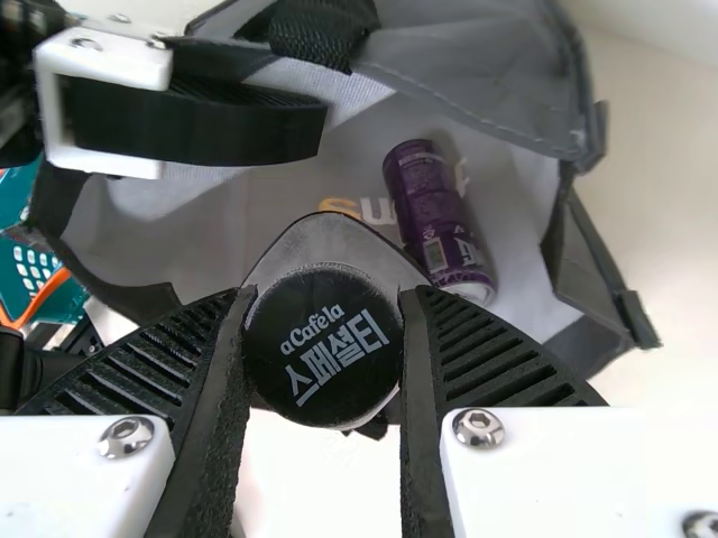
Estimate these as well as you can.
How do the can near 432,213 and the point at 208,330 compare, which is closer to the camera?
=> The point at 208,330 is nearer.
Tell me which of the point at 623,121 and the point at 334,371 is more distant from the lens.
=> The more distant is the point at 623,121.
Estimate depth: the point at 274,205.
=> Depth: 39.7 centimetres.
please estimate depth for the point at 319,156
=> 44.6 centimetres, roughly.
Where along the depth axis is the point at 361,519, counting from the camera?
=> About 36.0 centimetres from the camera.
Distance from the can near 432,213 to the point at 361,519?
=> Roughly 25.5 centimetres in a straight line.
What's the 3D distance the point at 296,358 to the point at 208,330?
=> Close to 2.1 centimetres.
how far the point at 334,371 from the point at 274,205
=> It comes to 31.5 centimetres.
